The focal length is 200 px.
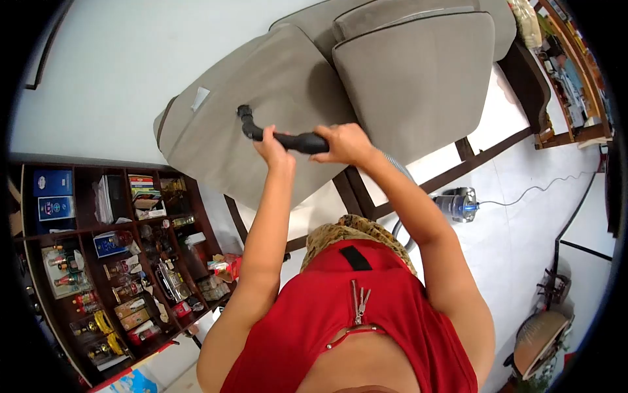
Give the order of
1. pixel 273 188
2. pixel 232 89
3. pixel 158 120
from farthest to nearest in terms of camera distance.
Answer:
1. pixel 158 120
2. pixel 232 89
3. pixel 273 188

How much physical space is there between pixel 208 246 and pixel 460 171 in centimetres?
200.2

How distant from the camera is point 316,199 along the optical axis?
1.146 meters

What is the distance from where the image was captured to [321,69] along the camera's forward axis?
611mm

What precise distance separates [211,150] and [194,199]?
1.139 meters

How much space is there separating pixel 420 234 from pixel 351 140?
0.233 metres

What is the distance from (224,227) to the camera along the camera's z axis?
150.0cm

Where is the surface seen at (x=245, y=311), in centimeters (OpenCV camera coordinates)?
(-10.3, 18.7, 24.4)

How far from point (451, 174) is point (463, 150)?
179 mm

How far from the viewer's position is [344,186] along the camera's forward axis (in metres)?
1.136

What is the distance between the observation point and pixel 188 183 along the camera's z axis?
5.276ft

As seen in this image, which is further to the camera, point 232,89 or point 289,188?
point 232,89

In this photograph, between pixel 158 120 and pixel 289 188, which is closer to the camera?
pixel 289 188

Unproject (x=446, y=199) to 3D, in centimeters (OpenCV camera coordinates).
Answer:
(83.1, 8.7, 107.5)

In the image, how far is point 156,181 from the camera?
1187 mm

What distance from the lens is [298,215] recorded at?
114.7 cm

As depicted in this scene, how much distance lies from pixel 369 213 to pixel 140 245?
1.425 m

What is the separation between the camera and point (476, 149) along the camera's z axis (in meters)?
0.956

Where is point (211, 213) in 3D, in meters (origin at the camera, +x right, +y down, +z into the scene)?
(-0.905, 0.244, 1.586)

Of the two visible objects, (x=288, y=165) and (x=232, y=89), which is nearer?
(x=288, y=165)

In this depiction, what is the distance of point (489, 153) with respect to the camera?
3.051 ft

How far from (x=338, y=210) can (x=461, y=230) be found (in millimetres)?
1208

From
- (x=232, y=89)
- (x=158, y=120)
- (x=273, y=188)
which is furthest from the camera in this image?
(x=158, y=120)
